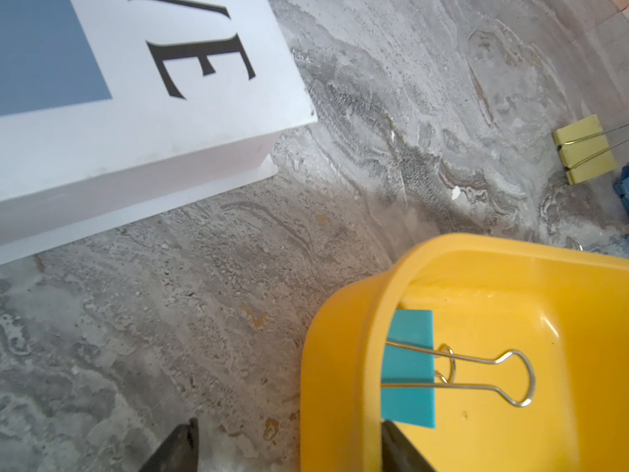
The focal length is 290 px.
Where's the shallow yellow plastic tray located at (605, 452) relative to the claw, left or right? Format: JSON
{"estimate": "right"}
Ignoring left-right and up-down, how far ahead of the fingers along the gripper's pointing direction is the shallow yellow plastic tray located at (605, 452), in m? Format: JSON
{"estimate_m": 0.056}
